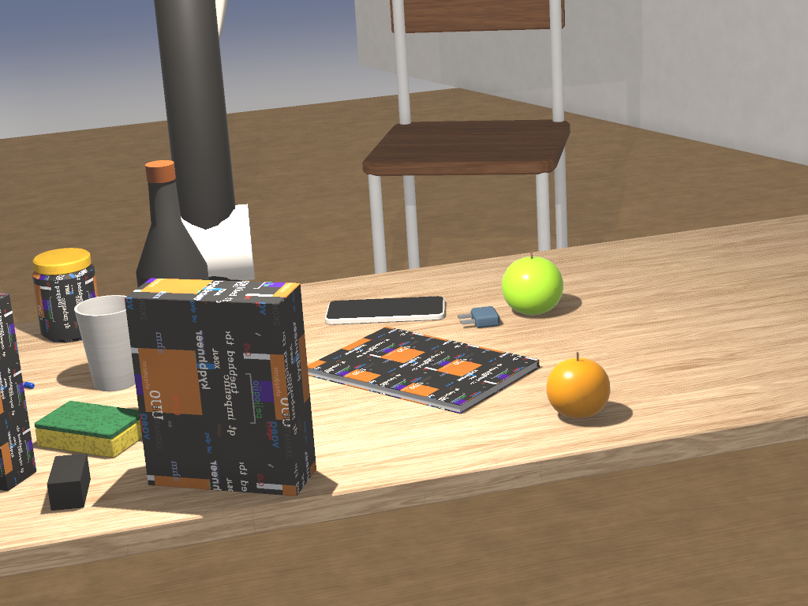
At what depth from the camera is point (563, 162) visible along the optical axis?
3.76 metres

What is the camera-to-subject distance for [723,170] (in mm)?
4976

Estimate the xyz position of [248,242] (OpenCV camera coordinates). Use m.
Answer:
(-0.187, -0.073, 1.849)

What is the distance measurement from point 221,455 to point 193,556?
4.060 ft

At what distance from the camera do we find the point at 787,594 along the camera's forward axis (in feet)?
8.13

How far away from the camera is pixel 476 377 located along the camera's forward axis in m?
1.76

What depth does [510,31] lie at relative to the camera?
6.11 meters

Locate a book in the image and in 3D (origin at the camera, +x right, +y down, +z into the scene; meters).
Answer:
(423, 368), at (0.023, 0.077, 1.798)

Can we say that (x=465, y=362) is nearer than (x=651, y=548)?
Yes

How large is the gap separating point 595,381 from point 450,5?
7.258ft

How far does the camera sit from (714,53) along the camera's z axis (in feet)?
17.05

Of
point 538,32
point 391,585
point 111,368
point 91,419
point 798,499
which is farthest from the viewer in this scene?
point 538,32

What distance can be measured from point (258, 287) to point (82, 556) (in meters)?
0.31

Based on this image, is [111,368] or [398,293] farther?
[398,293]

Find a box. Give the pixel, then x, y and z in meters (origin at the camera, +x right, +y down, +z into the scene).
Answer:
(222, 384), at (-0.177, 0.080, 1.506)

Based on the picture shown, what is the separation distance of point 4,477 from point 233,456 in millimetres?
245

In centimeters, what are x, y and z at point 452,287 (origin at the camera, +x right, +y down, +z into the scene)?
(6.6, -2.1, 210.4)

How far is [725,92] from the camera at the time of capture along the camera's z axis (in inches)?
204.54

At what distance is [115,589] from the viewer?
262.8cm
